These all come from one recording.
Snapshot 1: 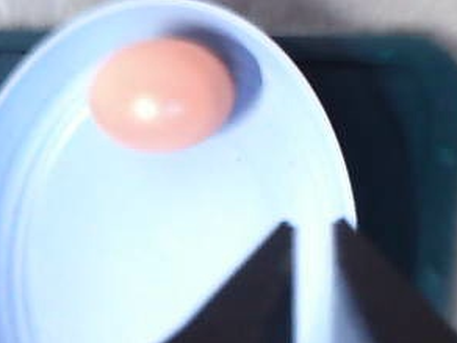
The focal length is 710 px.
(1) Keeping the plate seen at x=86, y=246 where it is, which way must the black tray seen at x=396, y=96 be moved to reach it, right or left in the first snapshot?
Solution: left
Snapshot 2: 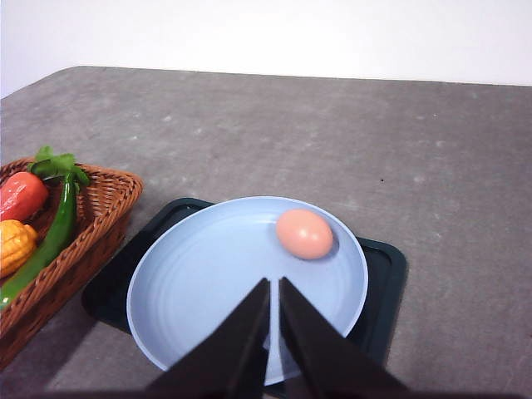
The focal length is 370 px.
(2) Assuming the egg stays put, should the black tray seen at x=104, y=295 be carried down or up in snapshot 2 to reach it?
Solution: up
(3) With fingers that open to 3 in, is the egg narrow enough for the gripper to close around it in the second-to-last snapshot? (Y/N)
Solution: Y
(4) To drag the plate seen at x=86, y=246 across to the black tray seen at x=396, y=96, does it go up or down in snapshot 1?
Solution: up
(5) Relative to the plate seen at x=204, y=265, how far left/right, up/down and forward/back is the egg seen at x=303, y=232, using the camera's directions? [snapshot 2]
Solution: 4 in right, 1 in up, 1 in back
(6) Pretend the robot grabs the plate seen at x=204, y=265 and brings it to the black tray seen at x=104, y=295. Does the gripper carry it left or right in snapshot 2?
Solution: left
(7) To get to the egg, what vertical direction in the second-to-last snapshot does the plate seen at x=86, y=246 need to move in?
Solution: up
